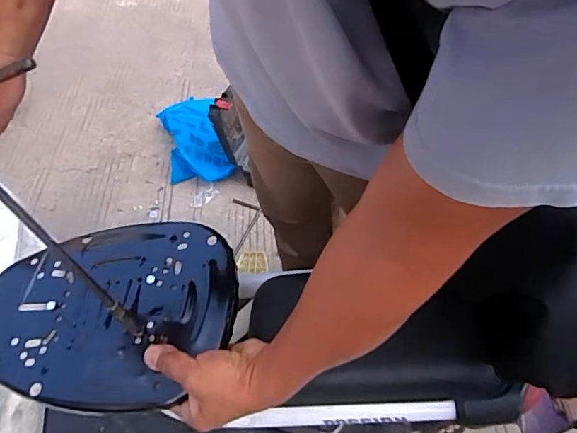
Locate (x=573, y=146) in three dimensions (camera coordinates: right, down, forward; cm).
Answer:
(13.3, -3.3, 20.1)

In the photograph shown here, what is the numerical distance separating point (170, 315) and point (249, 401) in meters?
0.14

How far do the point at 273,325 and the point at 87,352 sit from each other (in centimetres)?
21.1

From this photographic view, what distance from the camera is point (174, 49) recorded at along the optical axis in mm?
1941

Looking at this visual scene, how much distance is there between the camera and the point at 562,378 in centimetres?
36.3

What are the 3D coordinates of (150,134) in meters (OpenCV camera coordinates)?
(-0.499, -0.308, 1.686)

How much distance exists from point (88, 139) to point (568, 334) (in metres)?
1.65

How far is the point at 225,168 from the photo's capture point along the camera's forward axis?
1.48 meters

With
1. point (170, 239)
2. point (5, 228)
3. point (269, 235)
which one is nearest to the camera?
point (170, 239)

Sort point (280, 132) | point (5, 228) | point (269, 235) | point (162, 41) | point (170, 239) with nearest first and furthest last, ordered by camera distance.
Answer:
1. point (280, 132)
2. point (170, 239)
3. point (5, 228)
4. point (269, 235)
5. point (162, 41)

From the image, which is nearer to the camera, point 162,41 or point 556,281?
point 556,281

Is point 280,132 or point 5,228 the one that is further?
point 5,228

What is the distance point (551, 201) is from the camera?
0.776 ft

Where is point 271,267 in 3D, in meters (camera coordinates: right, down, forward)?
(-0.044, 0.142, 1.322)

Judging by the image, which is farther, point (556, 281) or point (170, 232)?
point (170, 232)

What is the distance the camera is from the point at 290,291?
23.70 inches

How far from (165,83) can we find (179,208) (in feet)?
2.09

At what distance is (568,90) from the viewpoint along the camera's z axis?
0.603ft

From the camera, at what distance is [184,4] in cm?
207.1

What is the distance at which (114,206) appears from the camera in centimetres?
149.2

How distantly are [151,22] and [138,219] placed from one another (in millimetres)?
1019

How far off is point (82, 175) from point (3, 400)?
0.89m

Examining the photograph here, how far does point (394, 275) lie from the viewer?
0.30 meters
